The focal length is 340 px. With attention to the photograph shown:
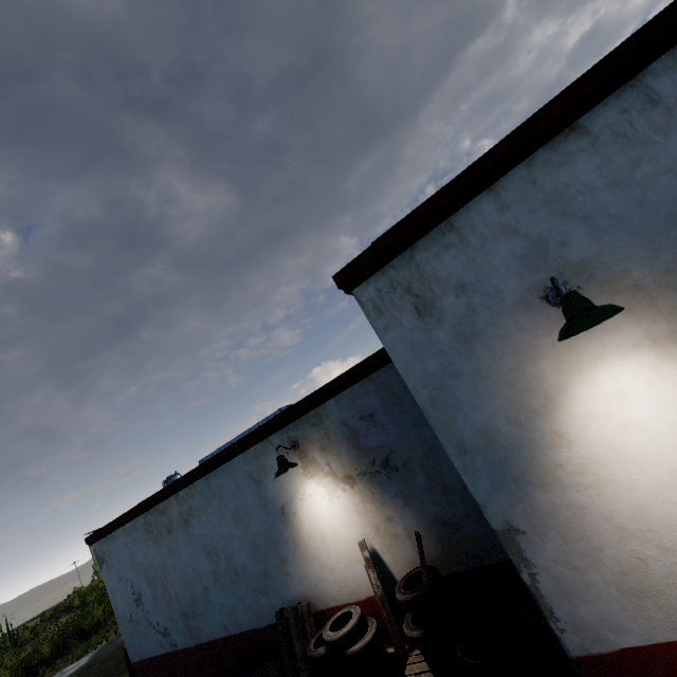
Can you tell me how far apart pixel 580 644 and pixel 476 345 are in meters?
2.80

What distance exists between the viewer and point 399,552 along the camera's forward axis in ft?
17.9

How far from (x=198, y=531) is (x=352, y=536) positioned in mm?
3915

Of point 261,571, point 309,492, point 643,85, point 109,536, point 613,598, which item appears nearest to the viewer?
point 643,85

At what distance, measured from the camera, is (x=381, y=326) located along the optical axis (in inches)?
148

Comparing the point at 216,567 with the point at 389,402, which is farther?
the point at 216,567

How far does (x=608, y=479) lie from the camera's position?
9.46ft

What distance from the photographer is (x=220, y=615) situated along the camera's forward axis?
735 cm

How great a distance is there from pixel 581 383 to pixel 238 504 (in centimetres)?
656

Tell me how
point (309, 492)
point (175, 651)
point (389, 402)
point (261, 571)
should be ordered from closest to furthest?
1. point (389, 402)
2. point (309, 492)
3. point (261, 571)
4. point (175, 651)

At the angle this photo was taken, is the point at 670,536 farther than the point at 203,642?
No

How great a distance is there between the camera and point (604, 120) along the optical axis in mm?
2809

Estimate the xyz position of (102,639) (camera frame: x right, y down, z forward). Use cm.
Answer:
(-1365, 1738, 1955)

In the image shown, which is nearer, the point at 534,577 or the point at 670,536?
the point at 670,536

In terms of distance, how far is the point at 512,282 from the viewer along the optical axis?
3158 millimetres

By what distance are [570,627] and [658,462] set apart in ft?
5.59

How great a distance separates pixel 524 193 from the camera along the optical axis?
3090 millimetres

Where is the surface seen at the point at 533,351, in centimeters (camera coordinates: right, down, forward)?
(179, 12, 310)

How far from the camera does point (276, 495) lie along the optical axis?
6.53m

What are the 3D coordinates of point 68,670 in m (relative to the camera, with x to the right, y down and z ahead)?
(-14.48, 17.77, 18.14)

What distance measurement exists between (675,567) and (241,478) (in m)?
6.38

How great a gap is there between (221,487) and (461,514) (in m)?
4.87

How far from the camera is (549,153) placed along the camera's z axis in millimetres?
2992
